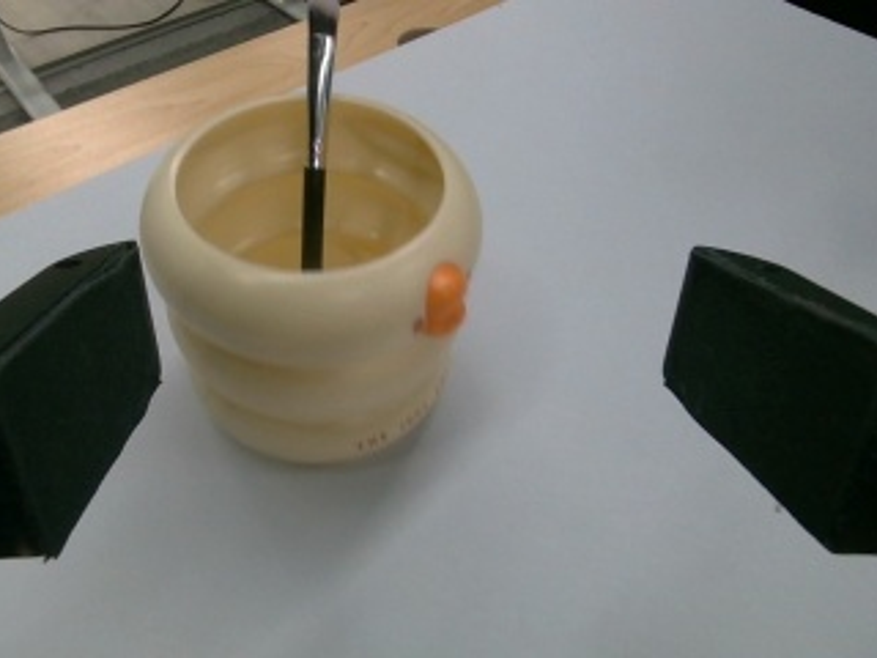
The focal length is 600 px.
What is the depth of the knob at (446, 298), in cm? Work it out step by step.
Real span ≈ 2.0 cm
Endpoints: (437, 334), (455, 265)
Span in pixels = √((455 - 437)² + (334 - 265)²) = 71 px
Distance = focal length × real span / span in pixels = 600 × 2.0 / 71 = 16.9 cm
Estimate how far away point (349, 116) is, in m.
0.198
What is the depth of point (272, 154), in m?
0.207
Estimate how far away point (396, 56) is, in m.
0.398
